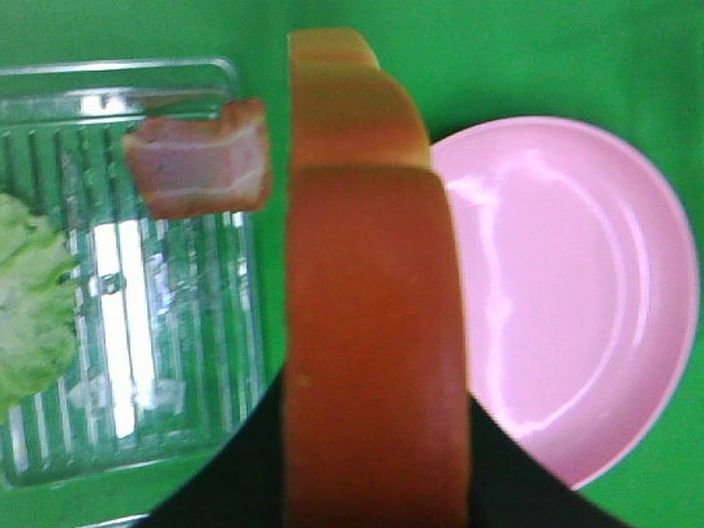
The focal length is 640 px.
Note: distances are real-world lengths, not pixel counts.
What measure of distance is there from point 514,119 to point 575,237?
8.7cm

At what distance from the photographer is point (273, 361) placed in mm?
346

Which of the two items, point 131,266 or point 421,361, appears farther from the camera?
point 131,266

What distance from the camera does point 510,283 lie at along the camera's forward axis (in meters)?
0.364

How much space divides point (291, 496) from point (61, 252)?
0.285 meters

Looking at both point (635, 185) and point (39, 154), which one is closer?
point (39, 154)

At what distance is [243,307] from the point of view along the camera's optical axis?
0.338 m

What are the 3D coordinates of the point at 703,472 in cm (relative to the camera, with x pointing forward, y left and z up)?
(41.8, -22.4, -13.3)

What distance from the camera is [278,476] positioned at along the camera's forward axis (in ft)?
0.261

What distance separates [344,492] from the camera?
2.51 inches

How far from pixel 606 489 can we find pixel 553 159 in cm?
20.8

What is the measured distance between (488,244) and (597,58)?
0.122 m

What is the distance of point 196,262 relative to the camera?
33.0 cm

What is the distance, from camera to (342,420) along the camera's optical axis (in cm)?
6.3

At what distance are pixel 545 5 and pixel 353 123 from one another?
1.033ft

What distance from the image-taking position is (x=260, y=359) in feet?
1.130

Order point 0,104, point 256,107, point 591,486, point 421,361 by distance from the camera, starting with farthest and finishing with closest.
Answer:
point 591,486 > point 0,104 > point 256,107 > point 421,361

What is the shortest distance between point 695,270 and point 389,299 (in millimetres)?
345

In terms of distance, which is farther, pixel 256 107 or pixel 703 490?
pixel 703 490

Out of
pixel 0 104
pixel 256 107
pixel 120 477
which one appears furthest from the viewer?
pixel 120 477

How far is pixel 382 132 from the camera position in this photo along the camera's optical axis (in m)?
0.076

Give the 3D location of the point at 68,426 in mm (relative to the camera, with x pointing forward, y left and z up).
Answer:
(329, 141, -81)

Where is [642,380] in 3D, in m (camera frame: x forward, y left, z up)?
(0.374, -0.167, -0.066)
